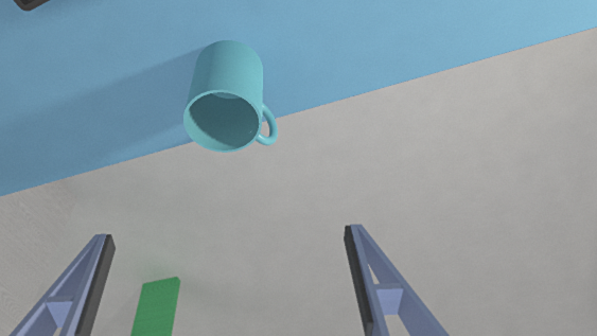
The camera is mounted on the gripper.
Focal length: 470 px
Work out how far the mug is from the camera's viewpoint. (Unit: centimetres)
Around 55.6 cm.
How far do I shift left or right to line up with the mug? (Unit: centimetres)
Left by 2.6 cm.
